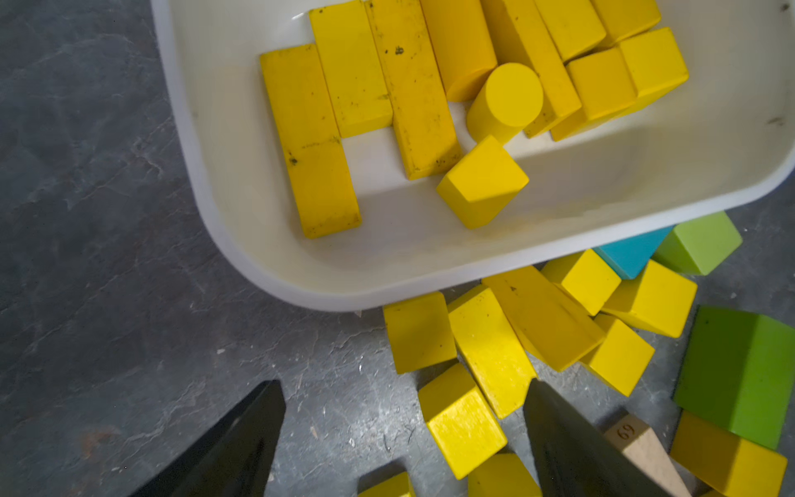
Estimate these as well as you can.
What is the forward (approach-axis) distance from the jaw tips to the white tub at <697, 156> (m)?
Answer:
Approx. 0.079m.
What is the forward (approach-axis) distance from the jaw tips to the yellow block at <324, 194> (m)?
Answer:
Approx. 0.072m.
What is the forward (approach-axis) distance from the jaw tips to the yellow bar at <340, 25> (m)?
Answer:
Approx. 0.115m.
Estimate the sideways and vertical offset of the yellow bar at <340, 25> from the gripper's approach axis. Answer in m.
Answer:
Shift 0.031m to the left and 0.117m up.
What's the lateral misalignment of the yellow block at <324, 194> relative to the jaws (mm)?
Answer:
I'd say 38mm to the left.
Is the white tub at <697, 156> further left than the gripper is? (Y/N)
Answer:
N
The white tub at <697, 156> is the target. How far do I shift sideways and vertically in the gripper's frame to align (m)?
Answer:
Shift 0.148m to the right and 0.061m up.
